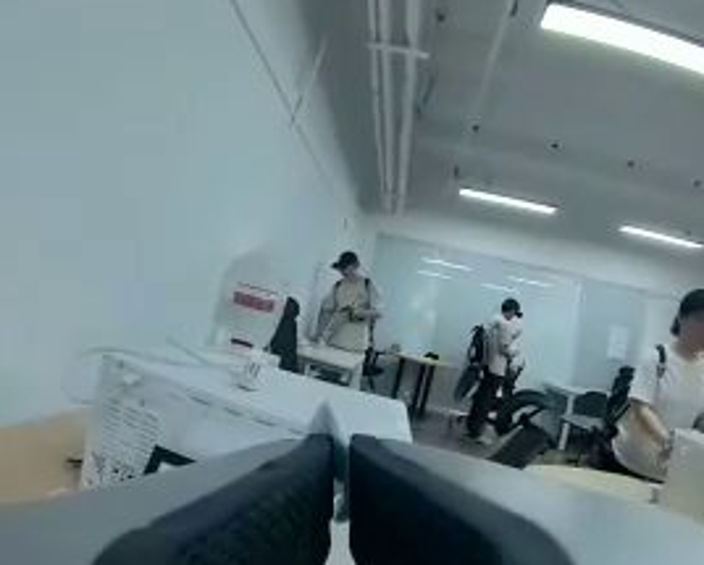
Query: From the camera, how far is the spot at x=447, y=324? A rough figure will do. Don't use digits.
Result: five hundred twenty-four centimetres
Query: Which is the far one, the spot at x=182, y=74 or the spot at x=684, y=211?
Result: the spot at x=684, y=211
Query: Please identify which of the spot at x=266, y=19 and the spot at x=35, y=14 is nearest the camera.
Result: the spot at x=35, y=14
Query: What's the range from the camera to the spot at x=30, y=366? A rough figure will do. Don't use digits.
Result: eighty-one centimetres
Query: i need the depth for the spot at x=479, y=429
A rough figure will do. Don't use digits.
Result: four hundred fifty-one centimetres
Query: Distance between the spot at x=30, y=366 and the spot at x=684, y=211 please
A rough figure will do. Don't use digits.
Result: six hundred sixty-three centimetres
